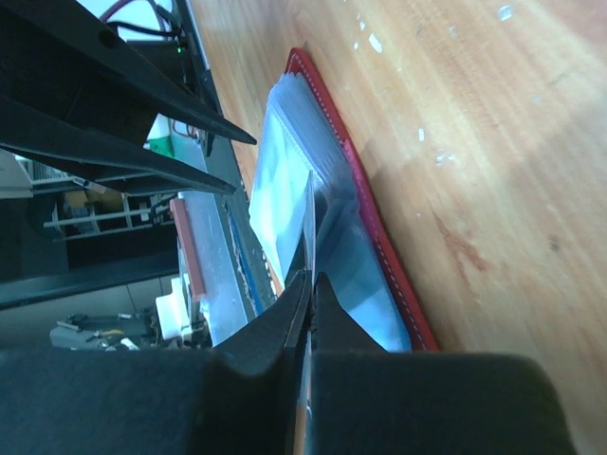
**Give the depth of the spot at (482, 95) relative to the camera.
A. 2.2 in
B. 3.8 in**
B

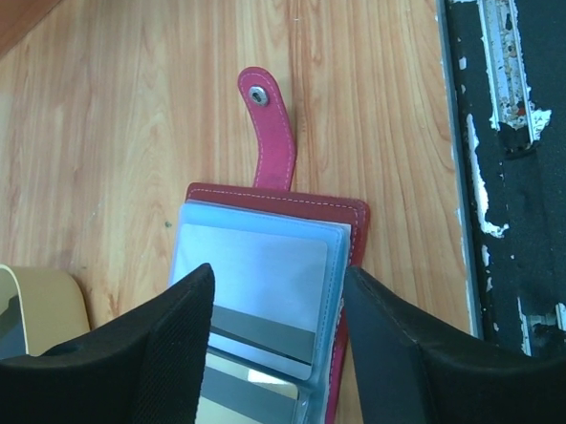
**Give the depth of the spot at (208, 24) relative to the camera.
A. 30.5 in
B. 9.5 in
C. 17.0 in
D. 5.3 in**
B

